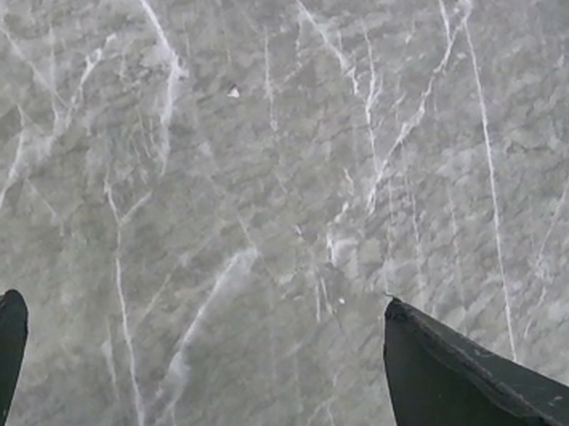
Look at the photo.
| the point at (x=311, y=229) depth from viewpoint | 43.0 centimeters. |
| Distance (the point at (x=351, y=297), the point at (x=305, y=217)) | 6.3 centimeters. |
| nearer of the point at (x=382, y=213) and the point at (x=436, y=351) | The point at (x=436, y=351). |
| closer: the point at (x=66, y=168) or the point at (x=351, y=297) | The point at (x=66, y=168). |
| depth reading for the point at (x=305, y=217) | 43.1 centimeters. |
